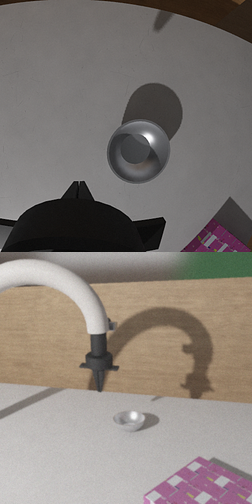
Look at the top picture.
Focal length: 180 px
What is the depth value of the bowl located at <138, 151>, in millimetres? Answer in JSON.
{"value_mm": 274}
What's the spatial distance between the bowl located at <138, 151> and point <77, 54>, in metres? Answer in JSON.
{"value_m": 0.181}
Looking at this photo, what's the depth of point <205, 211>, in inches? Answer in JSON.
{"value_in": 12.1}
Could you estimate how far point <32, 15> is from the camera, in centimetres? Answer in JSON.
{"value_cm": 24.0}
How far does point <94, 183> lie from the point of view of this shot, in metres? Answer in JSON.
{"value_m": 0.269}
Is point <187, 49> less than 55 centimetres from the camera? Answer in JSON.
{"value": true}
